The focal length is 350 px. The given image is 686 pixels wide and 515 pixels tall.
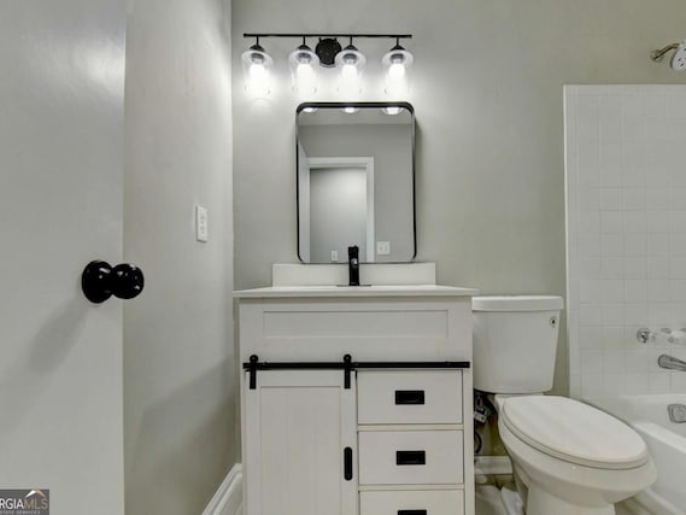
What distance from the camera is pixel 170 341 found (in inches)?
43.2

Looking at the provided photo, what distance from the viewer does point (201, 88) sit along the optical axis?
1.37m

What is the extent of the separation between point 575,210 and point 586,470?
1148 mm

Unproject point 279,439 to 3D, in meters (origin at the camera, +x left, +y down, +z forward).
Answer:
(0.21, 0.60, 1.15)

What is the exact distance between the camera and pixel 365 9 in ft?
5.48

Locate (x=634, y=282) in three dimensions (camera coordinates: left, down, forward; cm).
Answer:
(-138, 12, 158)

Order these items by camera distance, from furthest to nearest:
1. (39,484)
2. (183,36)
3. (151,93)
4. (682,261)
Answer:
(682,261) → (183,36) → (151,93) → (39,484)

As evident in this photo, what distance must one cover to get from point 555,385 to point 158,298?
173cm

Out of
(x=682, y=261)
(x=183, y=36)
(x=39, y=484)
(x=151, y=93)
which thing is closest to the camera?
(x=39, y=484)

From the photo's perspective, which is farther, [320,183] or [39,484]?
[320,183]

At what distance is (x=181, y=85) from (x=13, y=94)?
3.20ft

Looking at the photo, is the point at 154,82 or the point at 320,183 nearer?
the point at 154,82

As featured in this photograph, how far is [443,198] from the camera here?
65.7 inches

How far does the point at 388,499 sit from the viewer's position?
1126 millimetres

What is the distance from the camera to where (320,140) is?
169 cm

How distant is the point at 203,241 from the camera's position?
4.46 ft

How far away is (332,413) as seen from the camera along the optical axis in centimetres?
115

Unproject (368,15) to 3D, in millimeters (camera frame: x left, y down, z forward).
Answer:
(-126, -1170, 1668)

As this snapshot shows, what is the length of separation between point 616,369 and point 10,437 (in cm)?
205

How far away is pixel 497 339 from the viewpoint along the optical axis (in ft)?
4.52

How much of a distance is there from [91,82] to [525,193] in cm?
169

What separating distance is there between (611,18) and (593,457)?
194cm
